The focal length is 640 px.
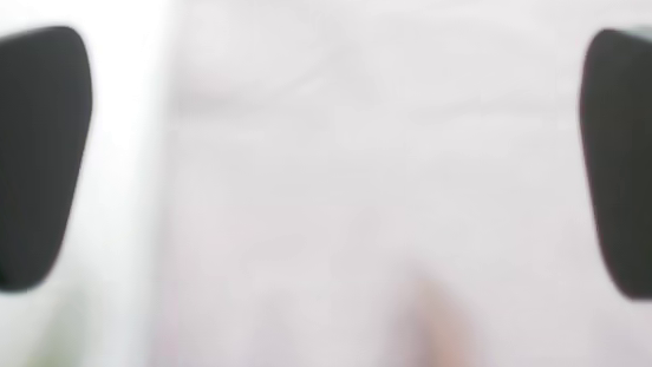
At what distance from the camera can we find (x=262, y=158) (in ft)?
0.70

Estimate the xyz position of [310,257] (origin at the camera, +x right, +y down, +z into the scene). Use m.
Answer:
(-0.005, 0.023, 0.211)

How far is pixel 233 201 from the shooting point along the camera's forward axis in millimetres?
210

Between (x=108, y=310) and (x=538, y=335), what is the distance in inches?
5.39

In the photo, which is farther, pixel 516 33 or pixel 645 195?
pixel 516 33

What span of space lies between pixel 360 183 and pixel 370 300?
0.124 ft

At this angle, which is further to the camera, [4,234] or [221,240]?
[221,240]

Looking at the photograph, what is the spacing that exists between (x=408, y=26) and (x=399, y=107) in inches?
1.20

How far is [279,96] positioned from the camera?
21.6cm

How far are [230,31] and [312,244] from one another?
3.05 inches

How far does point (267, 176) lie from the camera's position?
0.21 metres

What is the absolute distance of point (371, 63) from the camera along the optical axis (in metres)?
0.22

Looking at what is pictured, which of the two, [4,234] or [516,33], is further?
[516,33]

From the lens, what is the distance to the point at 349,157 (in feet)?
0.71

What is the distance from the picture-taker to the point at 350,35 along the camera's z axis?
222mm

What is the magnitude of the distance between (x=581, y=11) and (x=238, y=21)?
12.8 cm

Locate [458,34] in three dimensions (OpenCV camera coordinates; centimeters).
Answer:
(4.8, -5.4, 22.7)

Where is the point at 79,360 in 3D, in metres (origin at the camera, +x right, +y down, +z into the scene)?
(-0.073, 0.052, 0.199)

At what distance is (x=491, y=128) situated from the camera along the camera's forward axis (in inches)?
8.80

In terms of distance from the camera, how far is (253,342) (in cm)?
20.6

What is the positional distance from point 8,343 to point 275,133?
10.1cm
